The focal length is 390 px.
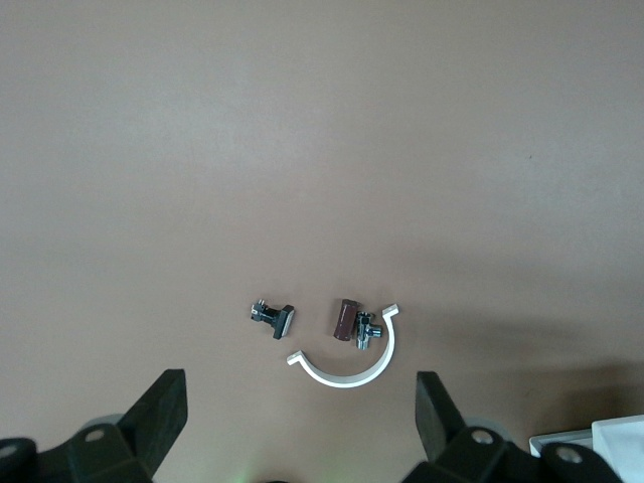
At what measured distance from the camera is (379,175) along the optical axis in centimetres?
59.9

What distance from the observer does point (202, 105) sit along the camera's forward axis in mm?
592

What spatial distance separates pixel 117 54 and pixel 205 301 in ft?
1.32

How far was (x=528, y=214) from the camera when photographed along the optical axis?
1.966 feet

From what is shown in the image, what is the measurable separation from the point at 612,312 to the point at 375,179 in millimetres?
435

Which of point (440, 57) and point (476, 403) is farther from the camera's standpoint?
point (476, 403)

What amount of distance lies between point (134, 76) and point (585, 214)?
2.371 ft

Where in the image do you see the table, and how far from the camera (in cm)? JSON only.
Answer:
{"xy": [302, 423], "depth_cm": 66.9}

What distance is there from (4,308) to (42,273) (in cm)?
9.6

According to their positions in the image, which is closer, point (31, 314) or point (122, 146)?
point (122, 146)

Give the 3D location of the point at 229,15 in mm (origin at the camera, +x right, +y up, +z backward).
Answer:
(-141, 340, -571)

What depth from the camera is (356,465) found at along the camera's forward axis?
0.68 meters

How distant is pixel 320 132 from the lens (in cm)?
59.2

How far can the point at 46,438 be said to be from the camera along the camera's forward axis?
691 mm

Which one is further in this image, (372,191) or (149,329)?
(149,329)

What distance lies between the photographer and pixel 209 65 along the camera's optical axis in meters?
0.58

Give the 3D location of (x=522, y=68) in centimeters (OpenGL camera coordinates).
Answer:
(28.9, 25.9, -56.6)

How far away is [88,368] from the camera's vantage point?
66.8 centimetres
